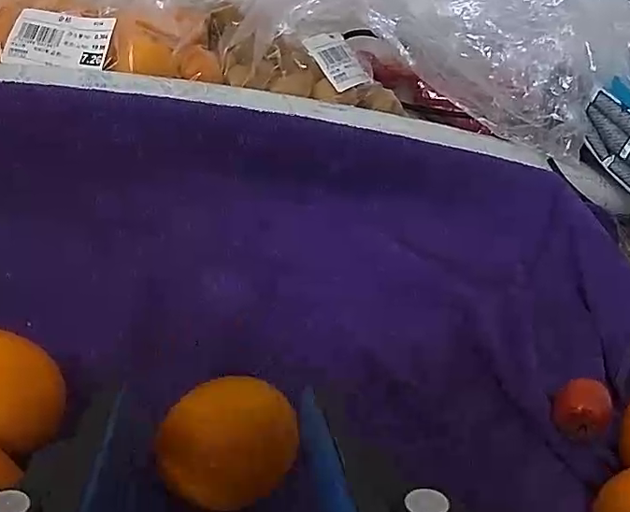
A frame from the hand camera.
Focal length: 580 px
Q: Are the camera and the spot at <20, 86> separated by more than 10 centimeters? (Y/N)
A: Y
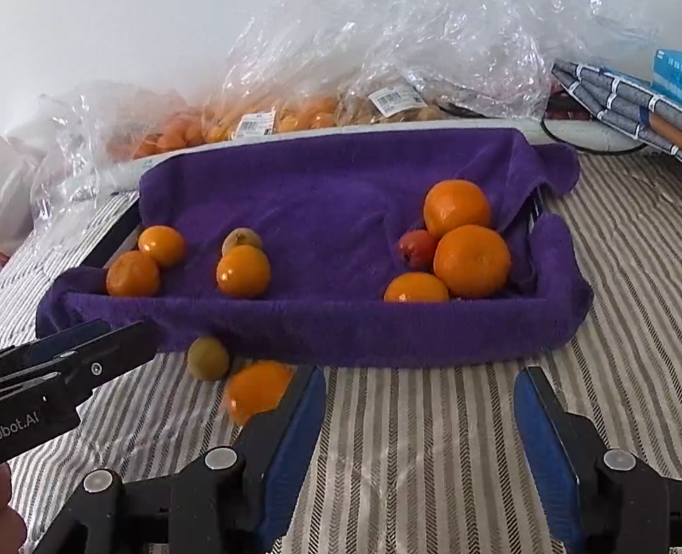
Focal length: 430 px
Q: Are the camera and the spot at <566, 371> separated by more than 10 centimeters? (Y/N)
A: Y
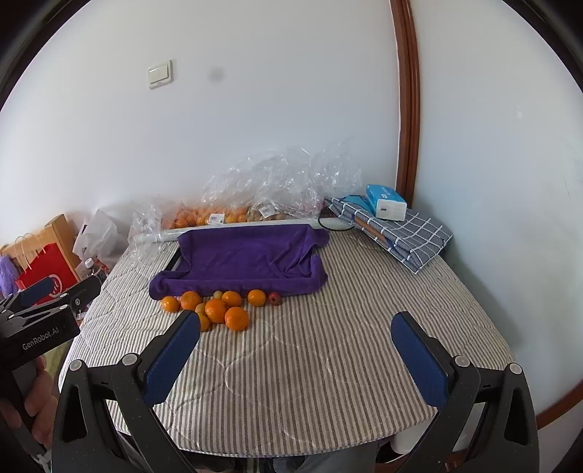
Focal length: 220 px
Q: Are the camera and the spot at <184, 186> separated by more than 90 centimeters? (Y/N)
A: N
